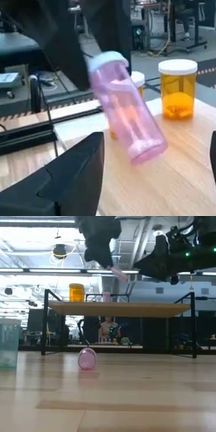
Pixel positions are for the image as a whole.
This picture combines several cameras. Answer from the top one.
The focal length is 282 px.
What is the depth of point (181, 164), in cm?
25.8
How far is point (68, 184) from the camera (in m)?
0.066
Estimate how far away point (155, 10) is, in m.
4.939
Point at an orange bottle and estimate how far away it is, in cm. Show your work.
Pixel: (178, 89)
Opposite edges: (177, 59), (177, 119)
Apparent size = 119 − 59 = 60 px
Real size ≈ 7.3 cm
Depth = focal length × real size ÷ apparent size = 282 × 7.3 ÷ 60 = 34.3 cm
